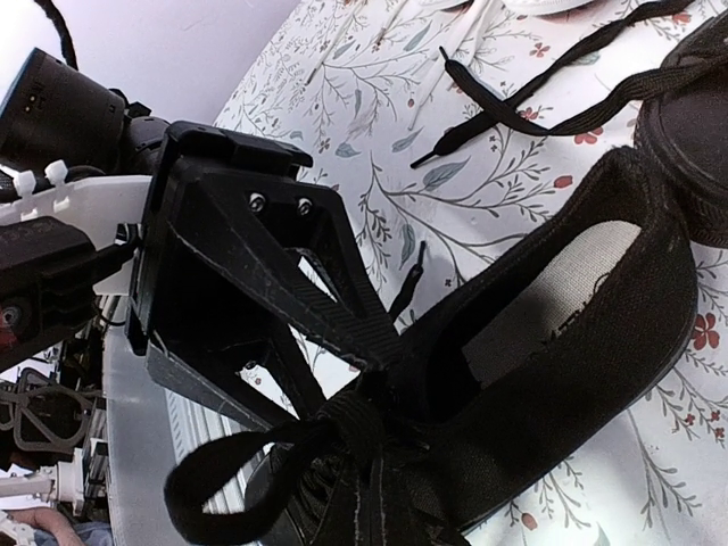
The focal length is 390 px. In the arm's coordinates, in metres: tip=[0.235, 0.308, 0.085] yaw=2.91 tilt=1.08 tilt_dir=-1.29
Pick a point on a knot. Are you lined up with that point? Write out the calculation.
Knot: pixel (355, 418)
Going straight down, the gripper lands at: (436, 460)
Error right in the image ≈ 0.000 m
Error up in the image ≈ 0.014 m
Image right, in the arm's axes = (cos(yaw), sin(yaw)) = (cos(2.91), sin(2.91)) = (-0.973, 0.230)
Image up, in the arm's axes = (-sin(yaw), cos(yaw)) = (-0.230, -0.973)
Move = error right × image right + error up × image up = 0.000 × (-0.973, 0.230) + 0.014 × (-0.230, -0.973) = (-0.003, -0.014) m
New position = tip + move = (0.235, 0.308) + (-0.003, -0.014) = (0.232, 0.294) m
Distance to move = √((-0.003)² + (-0.014)²) = 0.014 m
Lined up (within 0.02 m)? 0.014 < 0.02, so yes
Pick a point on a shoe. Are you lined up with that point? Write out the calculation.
Shoe: pixel (567, 289)
Going straight down, the gripper lands at: (436, 460)
Error right in the image ≈ 0.045 m
Error up in the image ≈ 0.055 m
Image right, in the arm's axes = (cos(yaw), sin(yaw)) = (cos(2.91), sin(2.91)) = (-0.973, 0.230)
Image up, in the arm's axes = (-sin(yaw), cos(yaw)) = (-0.230, -0.973)
Move = error right × image right + error up × image up = 0.045 × (-0.973, 0.230) + 0.055 × (-0.230, -0.973) = (-0.056, -0.043) m
New position = tip + move = (0.235, 0.308) + (-0.056, -0.043) = (0.179, 0.265) m
Distance to move = √((-0.056)² + (-0.043)²) = 0.071 m
Lined up (within 0.02 m)? 0.071 ≥ 0.02, so no
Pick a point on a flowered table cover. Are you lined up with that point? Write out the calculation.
Flowered table cover: pixel (648, 482)
Going straight down, the gripper lands at: (436, 460)
Error right in the image ≈ 0.063 m
Error up in the image ≈ -0.021 m
Image right, in the arm's axes = (cos(yaw), sin(yaw)) = (cos(2.91), sin(2.91)) = (-0.973, 0.230)
Image up, in the arm's axes = (-sin(yaw), cos(yaw)) = (-0.230, -0.973)
Move = error right × image right + error up × image up = 0.063 × (-0.973, 0.230) + (-0.021) × (-0.230, -0.973) = (-0.056, 0.035) m
New position = tip + move = (0.235, 0.308) + (-0.056, 0.035) = (0.179, 0.343) m
Distance to move = √((-0.056)² + 0.035²) = 0.066 m
Lined up (within 0.02 m)? 0.066 ≥ 0.02, so no
